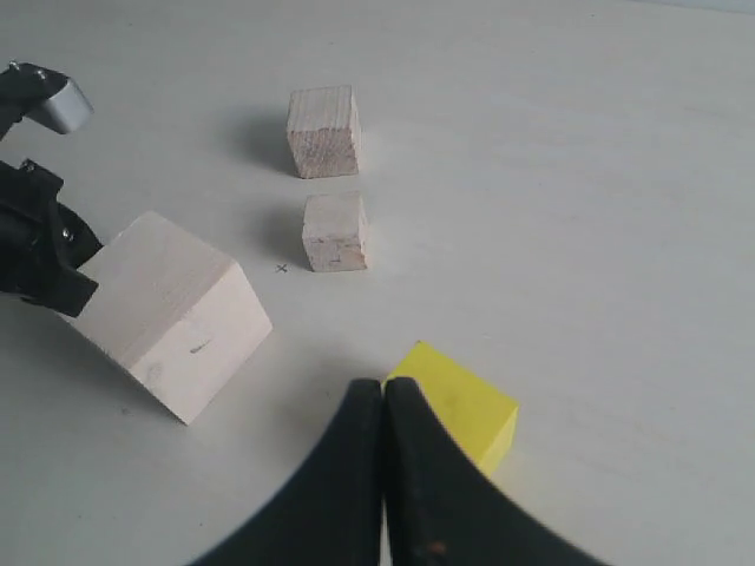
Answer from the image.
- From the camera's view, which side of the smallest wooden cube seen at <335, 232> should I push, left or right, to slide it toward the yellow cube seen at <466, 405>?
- Left.
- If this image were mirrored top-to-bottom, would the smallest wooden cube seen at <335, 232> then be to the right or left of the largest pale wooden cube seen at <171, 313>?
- Right.
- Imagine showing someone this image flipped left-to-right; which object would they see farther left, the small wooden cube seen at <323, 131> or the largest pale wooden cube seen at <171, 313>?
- The small wooden cube.
